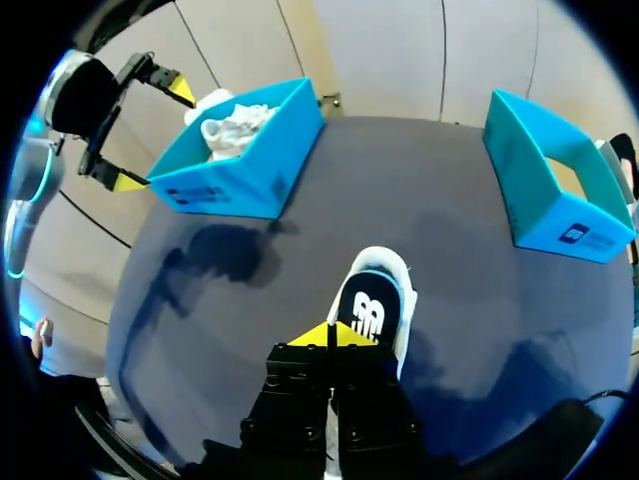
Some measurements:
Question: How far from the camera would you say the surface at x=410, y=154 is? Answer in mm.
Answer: I'd estimate 372 millimeters.

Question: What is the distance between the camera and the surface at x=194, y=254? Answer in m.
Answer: Its depth is about 0.374 meters.

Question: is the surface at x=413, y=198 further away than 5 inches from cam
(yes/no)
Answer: Yes

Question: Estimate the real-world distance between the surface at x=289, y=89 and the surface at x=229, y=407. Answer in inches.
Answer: Best guess: 25.0 inches.

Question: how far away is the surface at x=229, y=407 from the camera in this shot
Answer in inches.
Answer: Depth: 8.9 inches.

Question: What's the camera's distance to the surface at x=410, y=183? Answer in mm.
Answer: It's 340 millimeters away.

